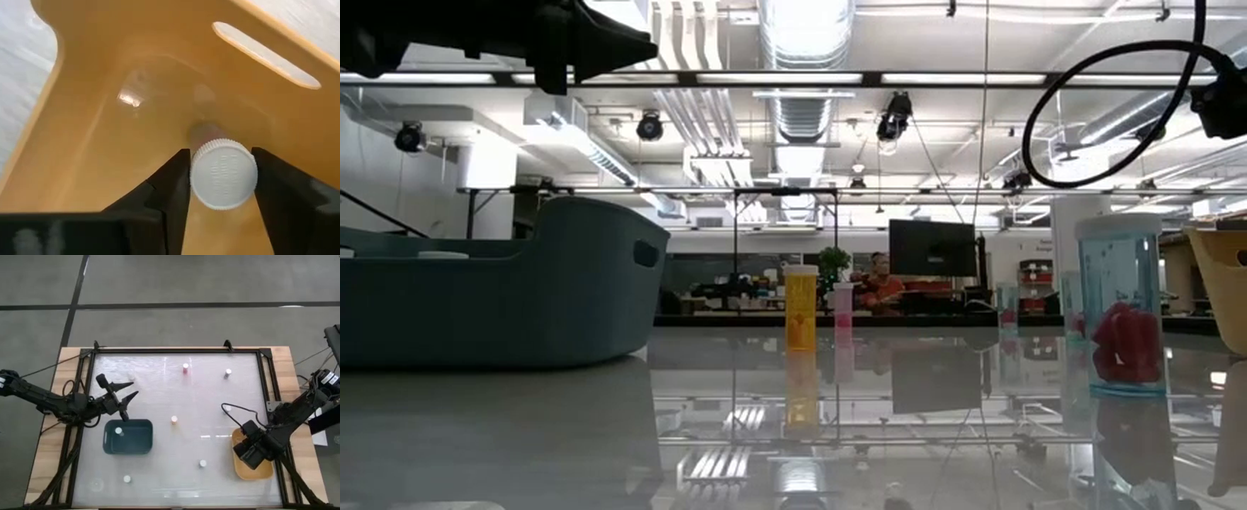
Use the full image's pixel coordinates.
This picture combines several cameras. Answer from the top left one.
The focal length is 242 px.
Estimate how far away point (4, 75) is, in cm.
13.9
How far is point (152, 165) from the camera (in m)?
0.15
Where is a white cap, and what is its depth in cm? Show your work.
Location: (222, 174)
Edge pixels: (221, 210), (226, 139)
Size in the image = √((226 - 221)² + (210 - 139)²) = 71 px
Actual size ≈ 2.7 cm
Distance from the camera = focal length × actual size / size in the image = 242 × 2.7 / 71 = 9.2 cm
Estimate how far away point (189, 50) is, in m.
0.13
